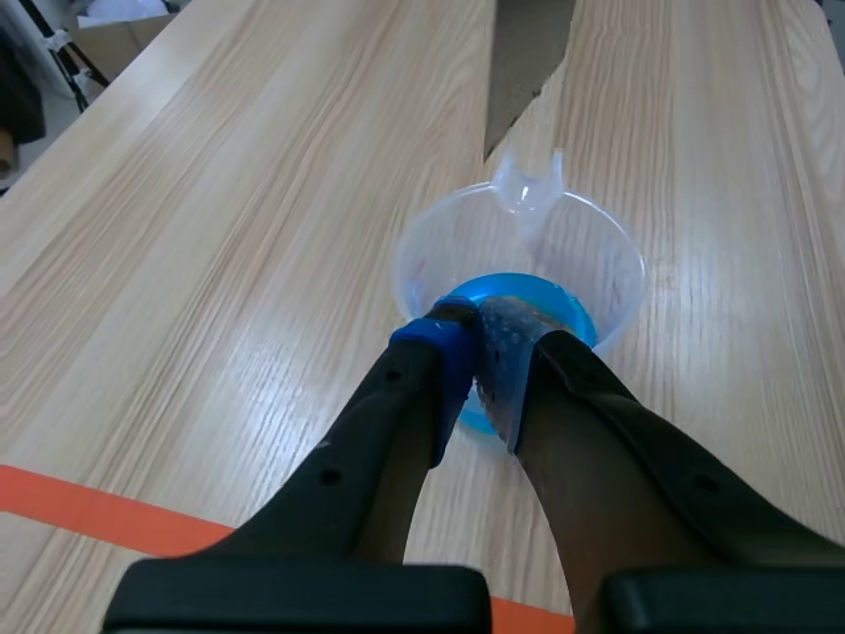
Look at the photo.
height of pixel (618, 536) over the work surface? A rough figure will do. Its height is 157 mm.
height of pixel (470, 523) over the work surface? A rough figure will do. Its height is 0 mm.
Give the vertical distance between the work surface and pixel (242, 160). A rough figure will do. It's 0 mm up.
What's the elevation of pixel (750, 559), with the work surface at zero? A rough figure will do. It's 176 mm up.
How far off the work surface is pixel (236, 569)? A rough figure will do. Its height is 188 mm.
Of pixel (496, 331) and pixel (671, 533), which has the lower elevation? Pixel (496, 331) is lower.
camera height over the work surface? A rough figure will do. It's 236 mm up.
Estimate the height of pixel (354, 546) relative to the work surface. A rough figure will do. Its height is 175 mm.
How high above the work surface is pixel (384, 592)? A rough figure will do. Its height is 188 mm.
